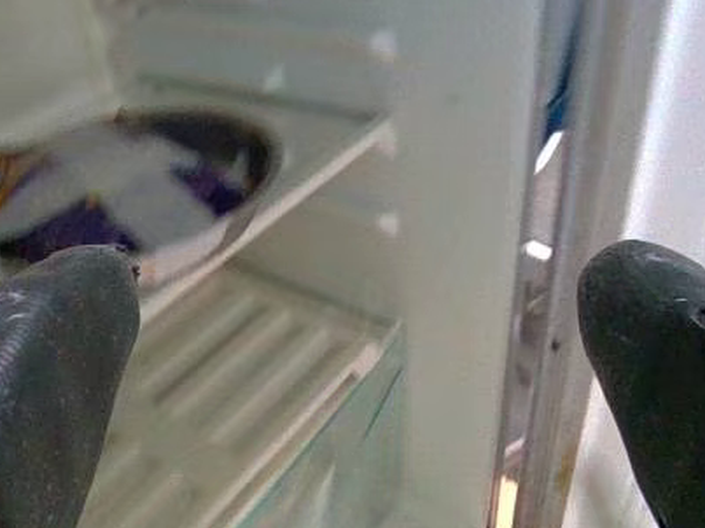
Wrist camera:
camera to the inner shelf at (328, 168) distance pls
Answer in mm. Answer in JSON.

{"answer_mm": 417}

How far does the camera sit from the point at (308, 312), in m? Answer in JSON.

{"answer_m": 0.573}

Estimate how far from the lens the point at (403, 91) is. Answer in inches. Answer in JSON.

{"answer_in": 17.7}

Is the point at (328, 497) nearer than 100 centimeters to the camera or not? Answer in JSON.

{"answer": true}

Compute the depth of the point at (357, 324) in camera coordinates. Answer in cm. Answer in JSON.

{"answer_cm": 55.9}

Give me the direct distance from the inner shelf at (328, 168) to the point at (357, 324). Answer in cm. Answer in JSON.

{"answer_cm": 17.7}

